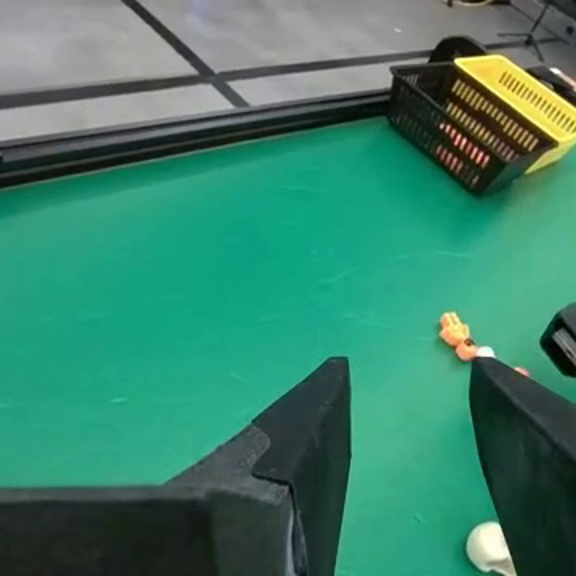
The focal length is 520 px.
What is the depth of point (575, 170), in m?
0.62
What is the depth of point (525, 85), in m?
0.61
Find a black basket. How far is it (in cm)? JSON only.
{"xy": [448, 127], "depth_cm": 47.8}
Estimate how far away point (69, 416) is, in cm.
23.5
